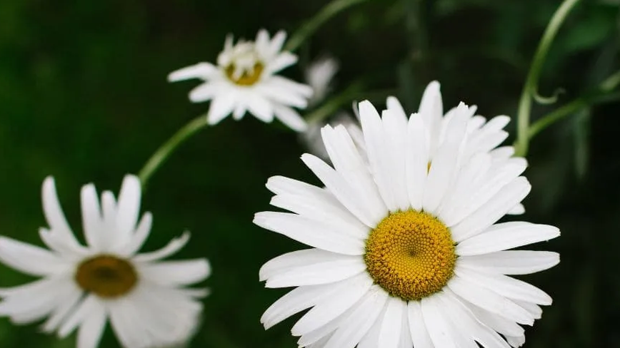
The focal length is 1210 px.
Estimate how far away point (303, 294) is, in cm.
28.3
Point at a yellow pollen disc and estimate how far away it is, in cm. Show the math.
Position in the image: (410, 254)
Edge pixels: (368, 236), (453, 273)
Apparent size = √((453 - 368)² + (273 - 236)²) = 93 px
Real size ≈ 2.2 cm
Depth = focal length × real size / apparent size = 1210 × 2.2 / 93 = 28.6 cm
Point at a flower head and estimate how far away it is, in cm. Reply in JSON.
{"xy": [406, 254], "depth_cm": 29.2}
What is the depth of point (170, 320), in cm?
33.9
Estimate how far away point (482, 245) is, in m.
0.286
